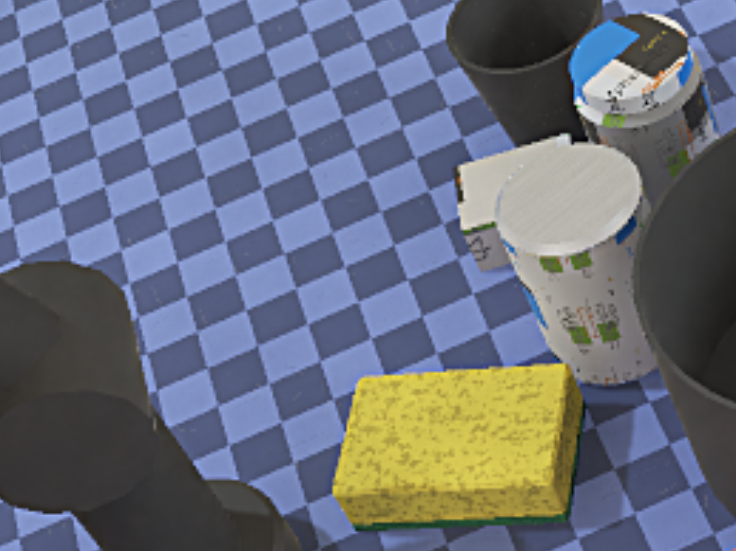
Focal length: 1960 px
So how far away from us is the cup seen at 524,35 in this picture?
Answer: That's 45.3 in.
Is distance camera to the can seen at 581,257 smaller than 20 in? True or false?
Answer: False
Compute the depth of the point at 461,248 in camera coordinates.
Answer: Approximately 43.7 in.
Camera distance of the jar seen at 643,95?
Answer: Around 39.1 in.
